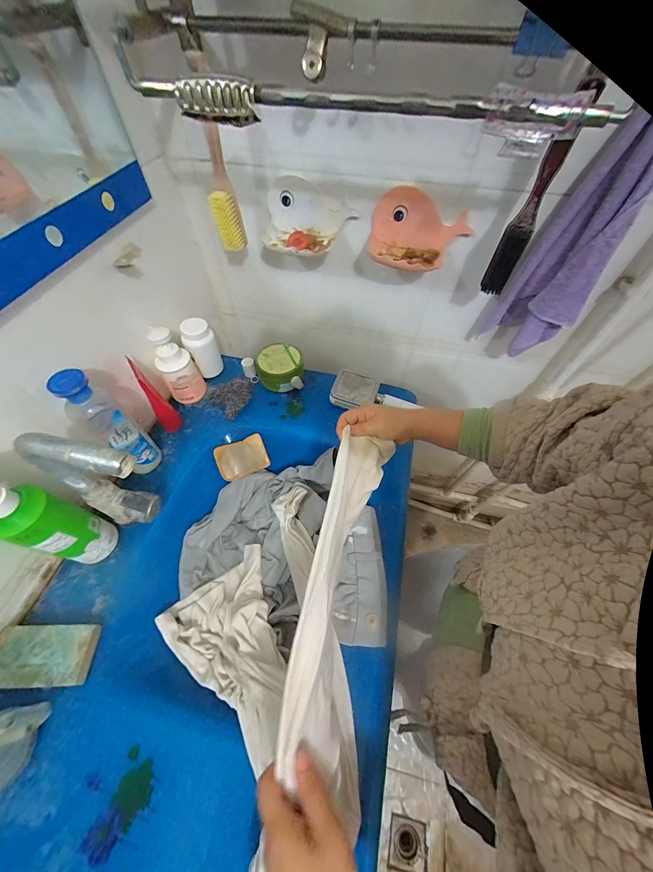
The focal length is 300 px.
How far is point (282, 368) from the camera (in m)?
0.649
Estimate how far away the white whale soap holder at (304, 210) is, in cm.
52.1
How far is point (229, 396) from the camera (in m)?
0.641
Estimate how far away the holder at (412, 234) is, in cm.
49.5
